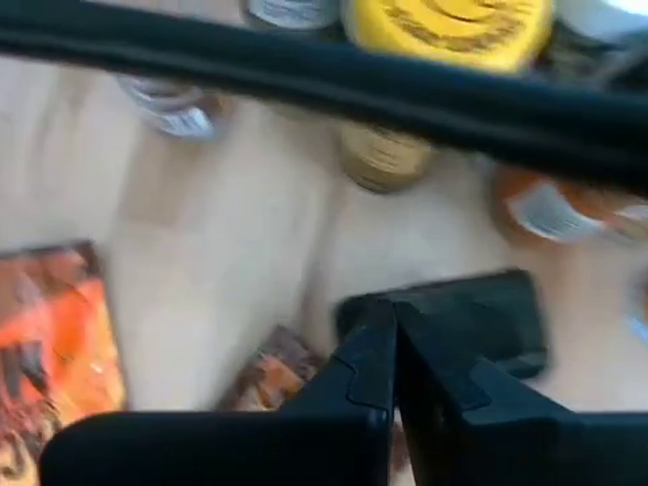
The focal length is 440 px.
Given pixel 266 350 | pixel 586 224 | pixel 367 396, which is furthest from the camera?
pixel 266 350

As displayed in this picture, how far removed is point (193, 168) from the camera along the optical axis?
20.5 centimetres

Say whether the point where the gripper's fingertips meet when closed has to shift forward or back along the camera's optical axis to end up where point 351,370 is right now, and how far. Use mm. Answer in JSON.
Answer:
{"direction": "back", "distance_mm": 39}

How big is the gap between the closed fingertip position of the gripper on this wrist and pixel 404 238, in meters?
0.097

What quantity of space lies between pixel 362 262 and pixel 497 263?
63 millimetres

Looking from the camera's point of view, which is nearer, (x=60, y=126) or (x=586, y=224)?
(x=586, y=224)

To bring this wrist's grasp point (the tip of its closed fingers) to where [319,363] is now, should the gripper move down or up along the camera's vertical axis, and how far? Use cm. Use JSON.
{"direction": "down", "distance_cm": 3.3}

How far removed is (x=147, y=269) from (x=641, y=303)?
0.222 m

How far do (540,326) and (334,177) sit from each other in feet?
0.386

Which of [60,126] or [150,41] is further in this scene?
[60,126]

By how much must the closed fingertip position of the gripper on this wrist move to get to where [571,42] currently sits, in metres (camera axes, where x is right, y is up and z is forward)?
(0.051, 0.075, 0.008)

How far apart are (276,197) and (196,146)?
44mm

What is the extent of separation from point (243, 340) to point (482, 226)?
0.121 metres

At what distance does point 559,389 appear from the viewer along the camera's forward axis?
0.189 metres

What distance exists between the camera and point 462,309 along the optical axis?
11.6 cm

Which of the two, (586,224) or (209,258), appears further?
(209,258)

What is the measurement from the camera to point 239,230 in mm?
200

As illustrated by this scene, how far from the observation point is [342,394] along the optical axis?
62 mm

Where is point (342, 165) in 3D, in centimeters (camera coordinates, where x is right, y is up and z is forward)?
(0.9, 3.6, 20.2)

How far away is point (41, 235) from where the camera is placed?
198 millimetres

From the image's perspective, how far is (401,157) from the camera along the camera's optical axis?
0.154 metres

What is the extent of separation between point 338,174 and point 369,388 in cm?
15.1

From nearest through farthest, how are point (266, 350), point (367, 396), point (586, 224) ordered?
point (367, 396) → point (586, 224) → point (266, 350)

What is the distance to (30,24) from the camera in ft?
0.228

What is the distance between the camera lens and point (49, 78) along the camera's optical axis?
8.30 inches

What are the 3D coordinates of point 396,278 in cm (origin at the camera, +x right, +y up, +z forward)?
(3.3, -1.6, 19.7)

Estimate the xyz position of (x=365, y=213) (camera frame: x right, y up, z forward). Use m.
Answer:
(0.019, 0.013, 0.202)
